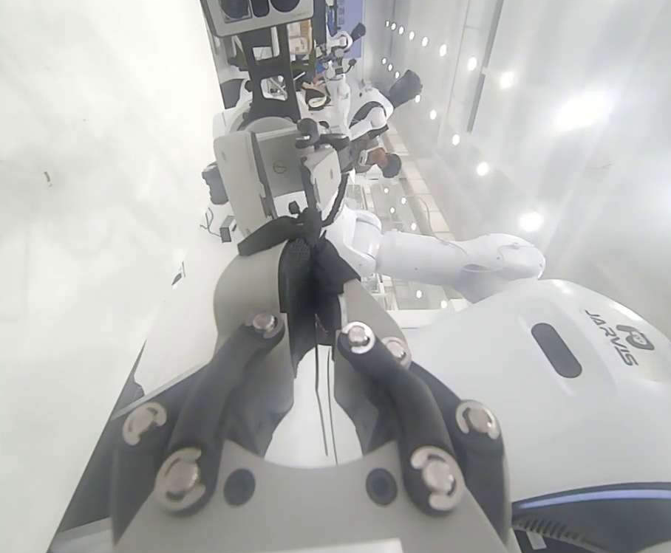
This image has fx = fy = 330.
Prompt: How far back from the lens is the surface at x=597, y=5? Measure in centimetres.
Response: 354.7 cm

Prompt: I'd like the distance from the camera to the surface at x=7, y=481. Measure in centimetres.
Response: 22.4 cm

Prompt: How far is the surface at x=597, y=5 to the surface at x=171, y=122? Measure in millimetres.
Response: 5178 mm

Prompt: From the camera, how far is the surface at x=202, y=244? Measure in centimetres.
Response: 214.2 cm

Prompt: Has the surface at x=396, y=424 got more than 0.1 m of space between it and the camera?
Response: No

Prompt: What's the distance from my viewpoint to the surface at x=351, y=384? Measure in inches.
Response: 3.5 in

